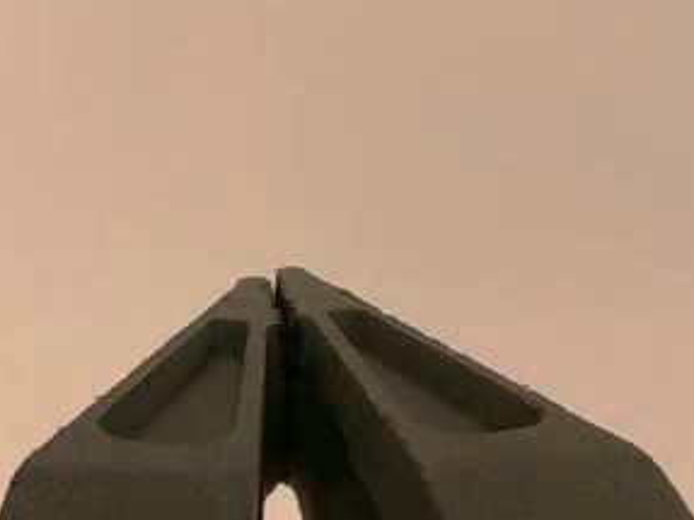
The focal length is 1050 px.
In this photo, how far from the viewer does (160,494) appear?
0.080 metres

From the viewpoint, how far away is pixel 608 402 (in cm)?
68.1

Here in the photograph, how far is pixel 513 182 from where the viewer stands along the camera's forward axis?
612 millimetres

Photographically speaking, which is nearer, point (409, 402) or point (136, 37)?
point (409, 402)

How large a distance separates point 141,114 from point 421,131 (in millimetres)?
157

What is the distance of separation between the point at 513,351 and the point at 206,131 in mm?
230

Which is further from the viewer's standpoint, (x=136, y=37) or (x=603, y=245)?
(x=603, y=245)

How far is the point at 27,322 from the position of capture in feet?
2.016

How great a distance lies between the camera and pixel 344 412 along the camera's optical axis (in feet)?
0.346

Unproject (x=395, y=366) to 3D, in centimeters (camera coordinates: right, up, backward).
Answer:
(0.4, -1.0, -10.9)

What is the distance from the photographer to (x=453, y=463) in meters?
0.087

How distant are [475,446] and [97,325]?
0.551m

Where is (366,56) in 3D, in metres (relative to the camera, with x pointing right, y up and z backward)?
(0.009, 0.111, -0.570)

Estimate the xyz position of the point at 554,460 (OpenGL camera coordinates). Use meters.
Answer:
(0.016, -0.016, -0.088)

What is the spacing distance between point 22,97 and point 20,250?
92 mm

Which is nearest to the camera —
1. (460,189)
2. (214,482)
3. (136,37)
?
(214,482)

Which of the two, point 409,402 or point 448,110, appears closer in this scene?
point 409,402

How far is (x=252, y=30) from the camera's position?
55.6cm

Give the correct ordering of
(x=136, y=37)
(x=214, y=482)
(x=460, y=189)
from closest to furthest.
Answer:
(x=214, y=482) < (x=136, y=37) < (x=460, y=189)

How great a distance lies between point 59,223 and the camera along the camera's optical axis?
593mm

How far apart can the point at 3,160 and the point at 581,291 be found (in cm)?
34.5

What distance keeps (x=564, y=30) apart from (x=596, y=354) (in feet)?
0.664

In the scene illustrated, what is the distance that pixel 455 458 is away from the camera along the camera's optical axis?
0.088 m
